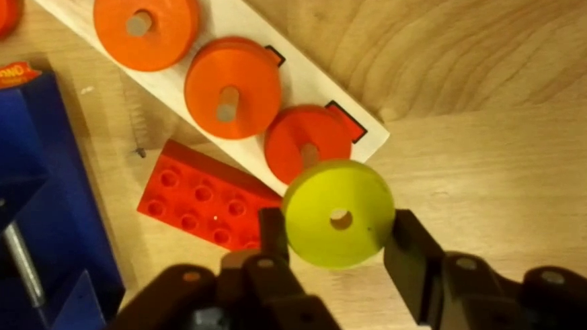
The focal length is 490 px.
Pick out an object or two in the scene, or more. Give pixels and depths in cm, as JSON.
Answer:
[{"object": "blue rack", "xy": [65, 132], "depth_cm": 21.3}, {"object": "round yellow block", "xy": [326, 244], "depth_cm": 15.9}, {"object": "red toy brick", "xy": [200, 193], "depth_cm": 21.8}, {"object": "end round red block", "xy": [296, 140], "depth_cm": 20.6}]

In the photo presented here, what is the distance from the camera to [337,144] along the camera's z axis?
0.209 m

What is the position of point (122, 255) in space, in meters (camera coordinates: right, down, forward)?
(-0.091, 0.048, 0.253)

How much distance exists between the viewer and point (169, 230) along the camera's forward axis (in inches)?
9.74

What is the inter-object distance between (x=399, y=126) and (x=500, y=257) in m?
0.091

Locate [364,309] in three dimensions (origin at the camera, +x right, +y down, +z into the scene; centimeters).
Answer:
(3.8, 7.9, 27.3)

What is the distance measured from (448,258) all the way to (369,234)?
31 mm

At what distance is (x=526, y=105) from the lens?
22.8 cm

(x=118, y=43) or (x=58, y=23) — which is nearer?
(x=118, y=43)

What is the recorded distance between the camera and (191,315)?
10.6cm

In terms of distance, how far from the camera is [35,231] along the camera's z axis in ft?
0.646

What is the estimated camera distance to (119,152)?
0.751 feet

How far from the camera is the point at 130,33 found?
173 millimetres

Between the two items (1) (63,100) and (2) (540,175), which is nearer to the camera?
(1) (63,100)

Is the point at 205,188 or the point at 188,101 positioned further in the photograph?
the point at 205,188

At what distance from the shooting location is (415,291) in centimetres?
14.6

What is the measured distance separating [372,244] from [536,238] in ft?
0.440
